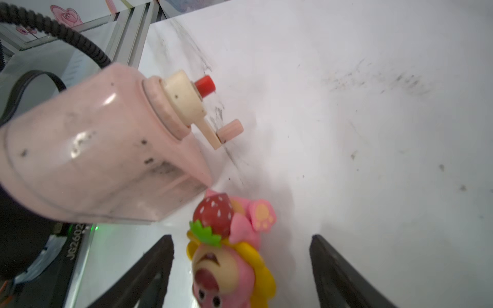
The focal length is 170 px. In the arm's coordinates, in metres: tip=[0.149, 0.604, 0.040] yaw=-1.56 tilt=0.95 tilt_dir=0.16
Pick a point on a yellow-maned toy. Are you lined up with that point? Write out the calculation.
Yellow-maned toy: pixel (226, 266)
Spot straight below the gripper: (238, 244)
Error right in the image: about -0.003 m
Error up in the image: about -0.008 m
Image right, in the arm's axes = (cos(yaw), sin(yaw)) = (cos(-1.56), sin(-1.56)) = (0.011, -1.000)
Image up, in the arm's axes = (-sin(yaw), cos(yaw)) = (1.000, 0.011)
Move = error right * image right + error up * image up = -0.003 * (0.011, -1.000) + (-0.008) * (1.000, 0.011) = (-0.008, 0.003) m
Goal = tip + move = (0.149, 0.604) + (-0.008, 0.003) = (0.141, 0.607) m
Length of the move = sqrt((-0.008)^2 + 0.003^2) = 0.009 m
Lined up (within 0.02 m)? 0.009 < 0.02, so yes
